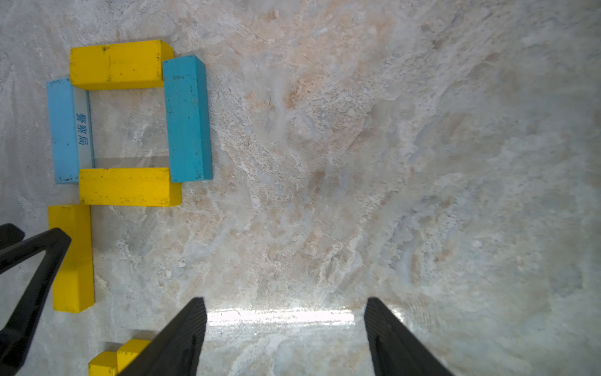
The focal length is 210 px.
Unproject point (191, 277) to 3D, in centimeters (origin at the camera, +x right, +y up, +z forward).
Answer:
(-9.5, -7.2, 17.9)

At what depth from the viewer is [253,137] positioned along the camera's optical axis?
169 millimetres

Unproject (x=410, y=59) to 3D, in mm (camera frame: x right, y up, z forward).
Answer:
(76, 83, 153)

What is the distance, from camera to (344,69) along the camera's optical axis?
0.520 feet

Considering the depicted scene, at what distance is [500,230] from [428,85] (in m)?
0.10

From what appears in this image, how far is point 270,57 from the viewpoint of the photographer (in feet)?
0.54

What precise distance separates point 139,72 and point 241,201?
127mm

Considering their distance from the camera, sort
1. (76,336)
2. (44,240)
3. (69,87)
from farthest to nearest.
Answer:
(76,336) → (69,87) → (44,240)

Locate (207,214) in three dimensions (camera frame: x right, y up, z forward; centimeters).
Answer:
(-7.9, -2.1, 17.5)

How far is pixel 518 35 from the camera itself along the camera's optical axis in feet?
0.47

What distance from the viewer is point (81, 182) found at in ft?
0.57

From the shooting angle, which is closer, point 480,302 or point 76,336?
point 480,302

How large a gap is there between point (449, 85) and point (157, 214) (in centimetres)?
24.6

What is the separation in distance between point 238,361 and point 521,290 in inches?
8.32

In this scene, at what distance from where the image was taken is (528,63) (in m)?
0.14

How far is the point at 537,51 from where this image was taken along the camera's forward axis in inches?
5.66

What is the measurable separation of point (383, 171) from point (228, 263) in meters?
0.14

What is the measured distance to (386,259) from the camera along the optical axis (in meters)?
0.16

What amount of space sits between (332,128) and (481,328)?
16.4 cm

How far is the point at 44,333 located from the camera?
0.20m

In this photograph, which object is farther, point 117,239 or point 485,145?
point 117,239

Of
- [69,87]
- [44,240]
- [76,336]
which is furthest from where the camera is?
[76,336]

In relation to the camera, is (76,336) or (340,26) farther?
(76,336)
